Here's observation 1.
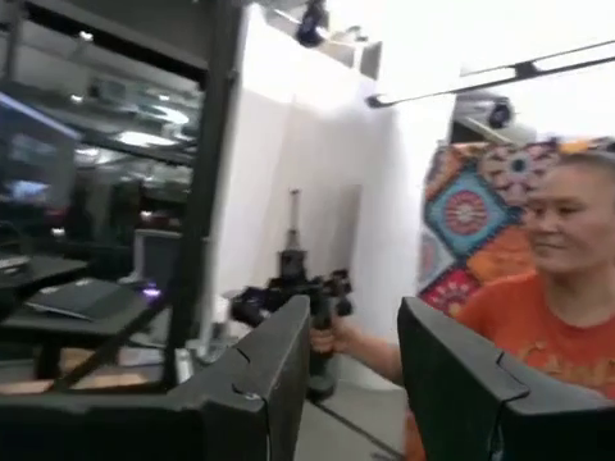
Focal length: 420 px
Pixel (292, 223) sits 3.73 metres from the camera.
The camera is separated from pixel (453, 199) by 2.01 metres.
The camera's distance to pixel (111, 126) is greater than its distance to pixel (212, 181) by 2.54 metres.
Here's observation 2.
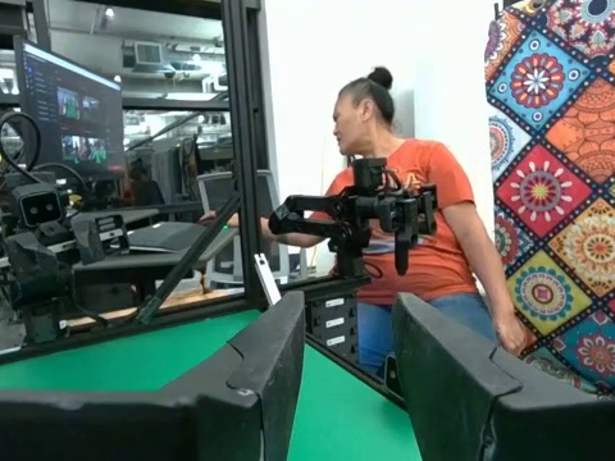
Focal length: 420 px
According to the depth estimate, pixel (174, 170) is 3.56 metres from the camera.
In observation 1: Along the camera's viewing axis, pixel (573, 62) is 2.02 metres out.
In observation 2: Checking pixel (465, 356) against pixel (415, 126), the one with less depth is pixel (465, 356).
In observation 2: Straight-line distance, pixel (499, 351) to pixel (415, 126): 3.57 metres.
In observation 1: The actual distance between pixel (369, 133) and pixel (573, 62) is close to 1.80 metres.
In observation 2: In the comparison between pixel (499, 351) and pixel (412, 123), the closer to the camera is pixel (499, 351).
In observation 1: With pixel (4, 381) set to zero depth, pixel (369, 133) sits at 2.89 metres.
